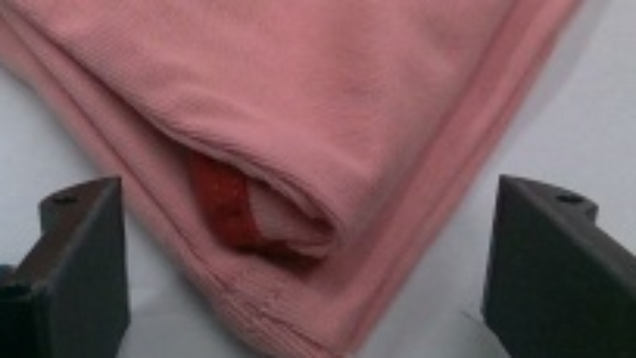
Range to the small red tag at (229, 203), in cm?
Somewhere near 9.6 cm.
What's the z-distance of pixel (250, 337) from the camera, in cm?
It's 10.4 cm away.
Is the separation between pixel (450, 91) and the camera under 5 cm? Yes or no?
no
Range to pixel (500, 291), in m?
That's 0.097 m.
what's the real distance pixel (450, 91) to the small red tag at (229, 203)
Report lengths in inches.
It comes to 1.9 in.
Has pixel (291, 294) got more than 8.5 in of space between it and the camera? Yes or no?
no
